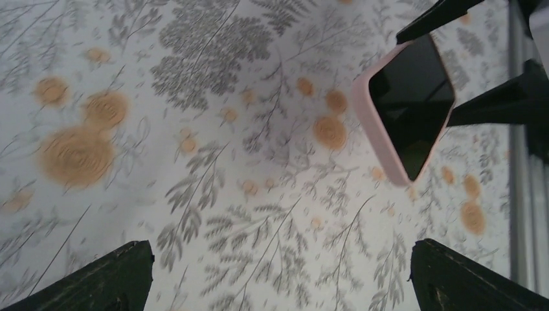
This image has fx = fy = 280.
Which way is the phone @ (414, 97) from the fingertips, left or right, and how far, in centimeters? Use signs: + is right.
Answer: +9.3
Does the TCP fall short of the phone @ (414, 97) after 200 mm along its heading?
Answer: No.
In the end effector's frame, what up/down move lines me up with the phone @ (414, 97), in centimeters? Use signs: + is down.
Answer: -2.6
